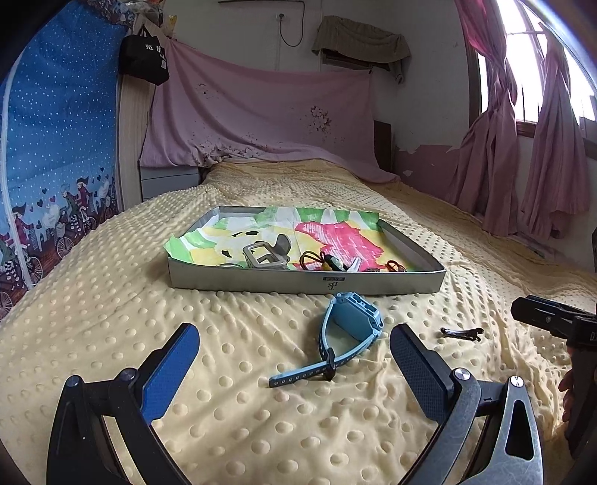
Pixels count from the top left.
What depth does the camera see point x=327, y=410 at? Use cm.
About 13.7 centimetres.
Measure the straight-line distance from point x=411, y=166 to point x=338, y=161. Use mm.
About 680 millimetres.
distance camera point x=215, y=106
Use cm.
I'd say 129.7 centimetres.
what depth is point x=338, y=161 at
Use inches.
Somewhere near 52.2 inches.
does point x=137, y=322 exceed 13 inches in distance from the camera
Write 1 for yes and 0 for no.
0
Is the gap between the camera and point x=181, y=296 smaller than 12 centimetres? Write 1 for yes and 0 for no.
0
